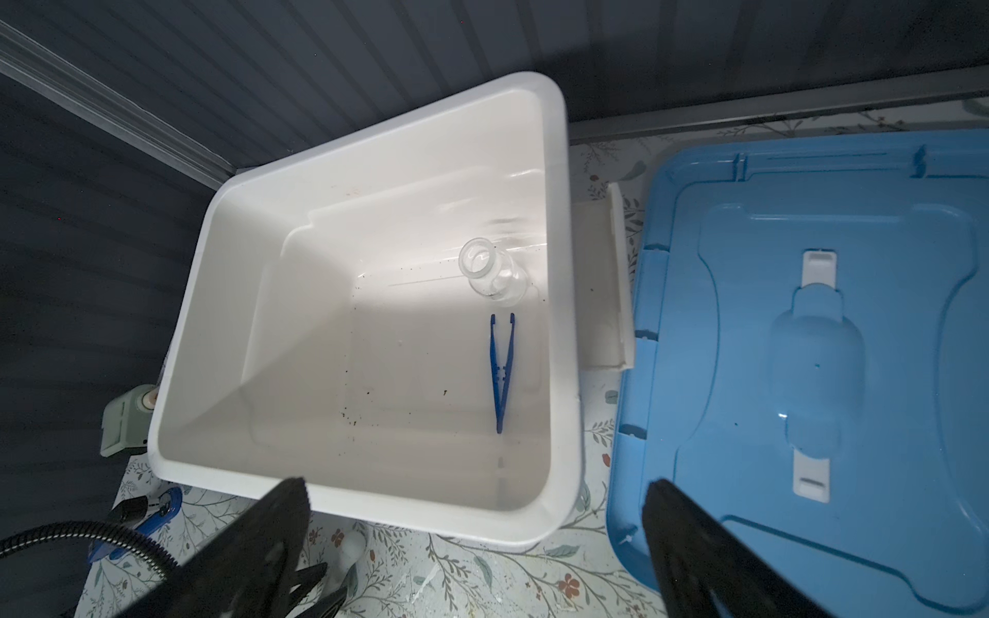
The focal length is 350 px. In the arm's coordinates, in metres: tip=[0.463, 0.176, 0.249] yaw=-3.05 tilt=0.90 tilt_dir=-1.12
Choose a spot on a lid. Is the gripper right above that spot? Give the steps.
Lid: at (805, 389)
Going straight down, the gripper lands at: (533, 475)
Offset right in the picture ≈ 0.160 m
Offset up in the picture ≈ 0.044 m
Picture right, in the arm's axes = (cos(yaw), sin(yaw)) = (cos(-3.05), sin(-3.05)) = (-0.996, -0.091)
Picture up, in the arm's axes = (-sin(yaw), cos(yaw)) = (0.091, -0.996)
Move = offset right × picture right + offset up × picture up = 0.160 × (-0.996, -0.091) + 0.044 × (0.091, -0.996) = (-0.155, -0.058) m
Target = tip + move = (0.463, 0.176) + (-0.155, -0.058) = (0.308, 0.118) m
Distance to move = √((-0.155)² + (-0.058)²) = 0.165 m
Lined up (within 0.02 m)? 0.165 ≥ 0.02, so no
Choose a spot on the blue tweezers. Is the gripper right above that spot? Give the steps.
Blue tweezers: at (499, 397)
Going straight down, the gripper lands at: (533, 475)
Offset right in the picture ≈ -0.070 m
Offset up in the picture ≈ 0.049 m
Picture right, in the arm's axes = (cos(yaw), sin(yaw)) = (cos(-3.05), sin(-3.05)) = (-0.996, -0.091)
Picture up, in the arm's axes = (-sin(yaw), cos(yaw)) = (0.091, -0.996)
Move = offset right × picture right + offset up × picture up = -0.070 × (-0.996, -0.091) + 0.049 × (0.091, -0.996) = (0.074, -0.042) m
Target = tip + move = (0.463, 0.176) + (0.074, -0.042) = (0.537, 0.134) m
Distance to move = √(0.074² + (-0.042)²) = 0.085 m
Lined up (within 0.02 m)? 0.085 ≥ 0.02, so no
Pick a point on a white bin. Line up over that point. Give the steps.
White bin: at (327, 372)
Going straight down, the gripper lands at: (533, 475)
Offset right in the picture ≈ -0.275 m
Offset up in the picture ≈ 0.082 m
Picture right, in the arm's axes = (cos(yaw), sin(yaw)) = (cos(-3.05), sin(-3.05)) = (-0.996, -0.091)
Picture up, in the arm's axes = (-sin(yaw), cos(yaw)) = (0.091, -0.996)
Move = offset right × picture right + offset up × picture up = -0.275 × (-0.996, -0.091) + 0.082 × (0.091, -0.996) = (0.281, -0.057) m
Target = tip + move = (0.463, 0.176) + (0.281, -0.057) = (0.744, 0.119) m
Distance to move = √(0.281² + (-0.057)²) = 0.287 m
Lined up before the move (within 0.02 m)? 0.287 ≥ 0.02, so no
